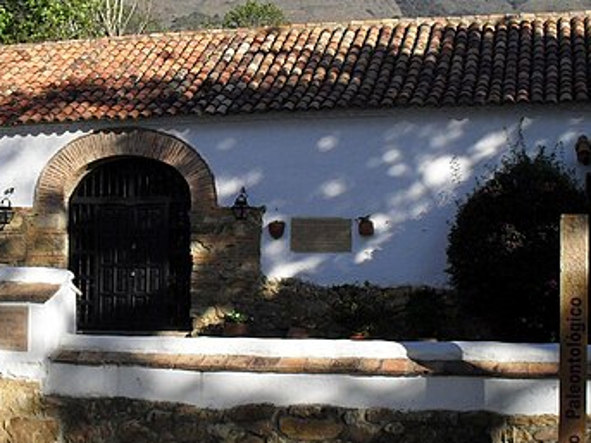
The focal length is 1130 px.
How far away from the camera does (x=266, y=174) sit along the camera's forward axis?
17.7m

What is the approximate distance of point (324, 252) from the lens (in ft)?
57.1

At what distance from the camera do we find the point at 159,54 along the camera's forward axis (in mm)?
20682

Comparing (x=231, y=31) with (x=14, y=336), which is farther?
(x=231, y=31)

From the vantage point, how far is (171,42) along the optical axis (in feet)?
70.0

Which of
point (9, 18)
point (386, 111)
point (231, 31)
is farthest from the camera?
point (9, 18)

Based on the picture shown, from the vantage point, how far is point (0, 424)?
30.8 feet

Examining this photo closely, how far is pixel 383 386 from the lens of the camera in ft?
29.1

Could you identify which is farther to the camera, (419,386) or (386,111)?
(386,111)

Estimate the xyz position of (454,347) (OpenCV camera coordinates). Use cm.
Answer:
(125, 100, 904)

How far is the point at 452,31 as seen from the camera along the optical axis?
19.7 metres

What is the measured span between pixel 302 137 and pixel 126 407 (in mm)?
8941

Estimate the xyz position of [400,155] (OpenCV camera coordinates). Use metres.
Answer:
(1.58, -0.99, 17.27)

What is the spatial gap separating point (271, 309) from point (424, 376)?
8767 millimetres

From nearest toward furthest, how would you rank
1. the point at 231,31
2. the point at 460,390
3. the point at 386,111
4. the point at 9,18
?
the point at 460,390 < the point at 386,111 < the point at 231,31 < the point at 9,18

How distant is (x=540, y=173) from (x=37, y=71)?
32.0 ft

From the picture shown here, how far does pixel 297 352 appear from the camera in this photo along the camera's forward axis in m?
9.14

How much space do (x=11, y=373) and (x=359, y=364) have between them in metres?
2.94

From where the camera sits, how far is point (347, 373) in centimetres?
889

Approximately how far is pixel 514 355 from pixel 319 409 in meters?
1.57

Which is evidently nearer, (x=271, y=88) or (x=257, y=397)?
(x=257, y=397)

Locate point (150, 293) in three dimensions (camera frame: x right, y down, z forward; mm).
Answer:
(-2372, 1187, 18428)

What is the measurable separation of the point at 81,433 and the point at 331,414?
212 cm
